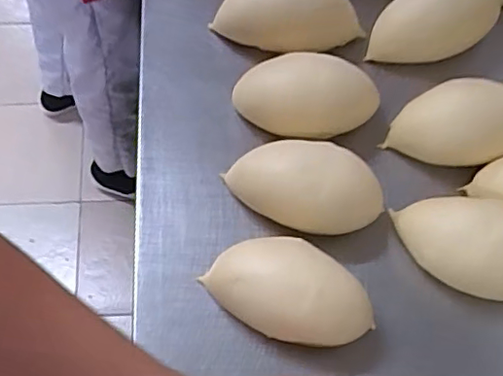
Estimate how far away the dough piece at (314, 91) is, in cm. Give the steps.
Endpoints: (232, 91), (380, 100)
Actual span ≈ 13.1 cm
Apparent span = sqrt((380 - 232)^2 + (100 - 91)^2) = 148 px
Focal length ≈ 560 px
Distance = focal length * actual span / apparent span = 560 * 13.1 / 148 = 49.6 cm
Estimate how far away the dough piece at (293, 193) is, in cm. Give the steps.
Endpoints: (223, 181), (382, 192)
Actual span ≈ 13.1 cm
Apparent span = sqrt((382 - 223)^2 + (192 - 181)^2) = 159 px
Distance = focal length * actual span / apparent span = 560 * 13.1 / 159 = 46.1 cm
